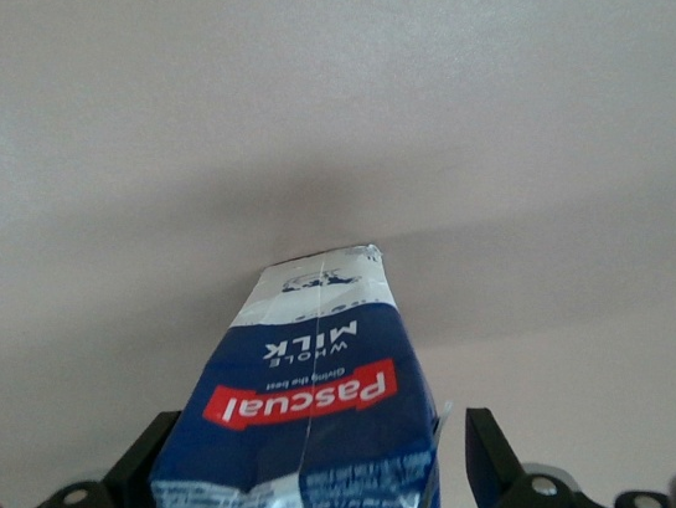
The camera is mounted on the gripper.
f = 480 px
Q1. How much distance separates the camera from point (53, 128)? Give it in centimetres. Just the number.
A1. 27.5

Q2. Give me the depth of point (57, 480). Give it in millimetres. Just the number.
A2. 344

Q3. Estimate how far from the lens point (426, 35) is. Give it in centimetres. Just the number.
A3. 25.7

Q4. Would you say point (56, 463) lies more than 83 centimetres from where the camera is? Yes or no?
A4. no

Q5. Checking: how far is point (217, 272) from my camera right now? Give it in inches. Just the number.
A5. 11.7

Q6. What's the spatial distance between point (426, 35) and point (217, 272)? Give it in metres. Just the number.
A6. 0.183

